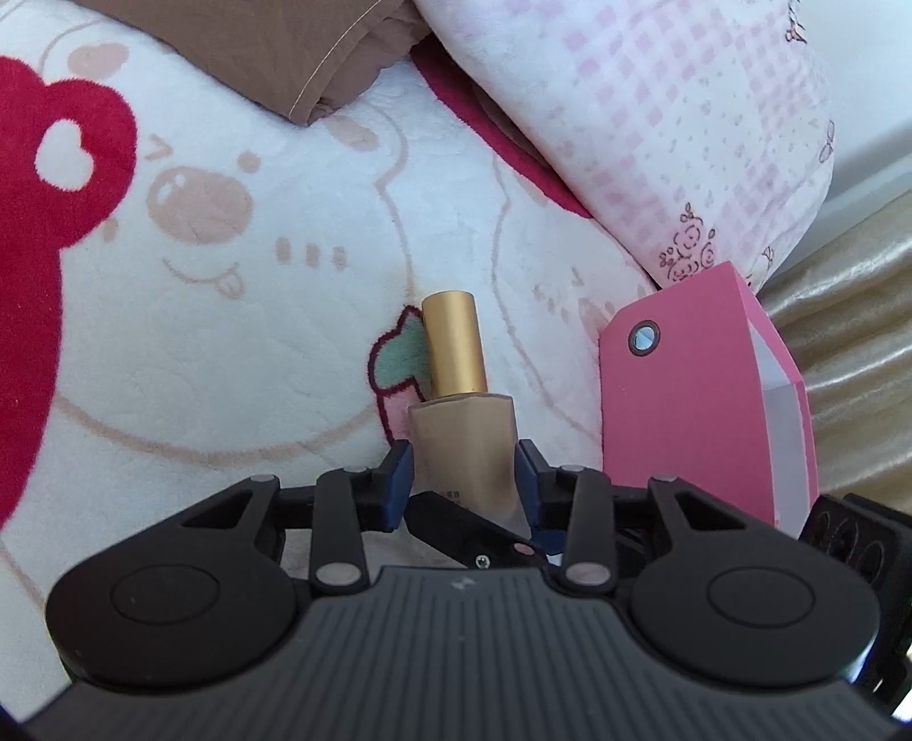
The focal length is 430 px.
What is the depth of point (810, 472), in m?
0.332
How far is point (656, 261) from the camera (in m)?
0.369
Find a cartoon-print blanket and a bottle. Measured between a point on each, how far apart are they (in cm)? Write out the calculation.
Cartoon-print blanket: pixel (216, 273), depth: about 14.5 cm
Bottle: pixel (463, 433), depth: about 14.3 cm
Offset across the image: about 11.2 cm
Depth offset = 14.5 - 14.3 = 0.2 cm
Distance = sqrt(offset across the image^2 + depth offset^2) = sqrt(11.2^2 + 0.2^2) = 11.2 cm
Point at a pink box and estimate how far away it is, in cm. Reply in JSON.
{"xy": [704, 399], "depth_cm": 21.4}
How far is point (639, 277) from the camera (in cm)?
37.2
